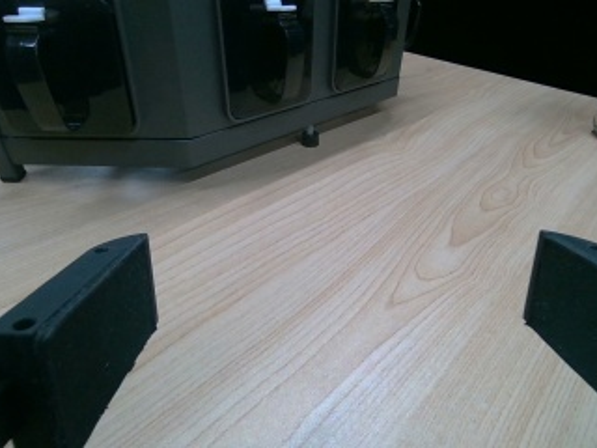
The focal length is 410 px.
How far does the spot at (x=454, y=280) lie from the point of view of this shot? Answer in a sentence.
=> It's 245 mm away.
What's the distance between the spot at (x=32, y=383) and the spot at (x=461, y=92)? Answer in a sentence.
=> They're about 631 mm apart.
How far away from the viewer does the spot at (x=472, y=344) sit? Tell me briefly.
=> About 205 mm.
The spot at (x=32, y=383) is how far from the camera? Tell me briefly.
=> Maybe 59 mm.
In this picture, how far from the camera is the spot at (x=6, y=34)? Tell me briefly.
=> About 233 mm from the camera.
